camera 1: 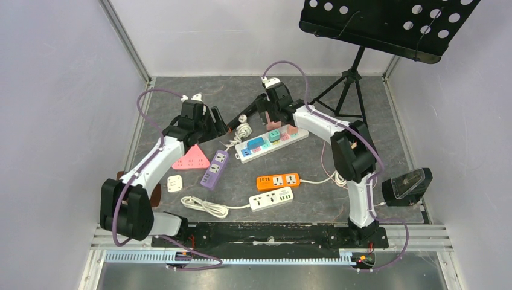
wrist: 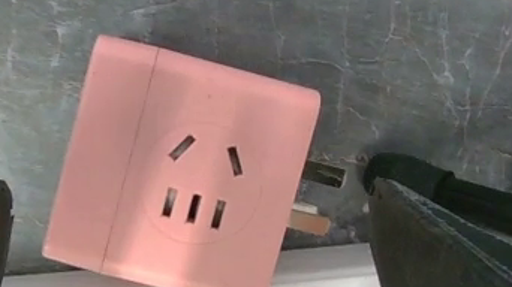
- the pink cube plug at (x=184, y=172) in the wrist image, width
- Approximately 5.7 centimeters
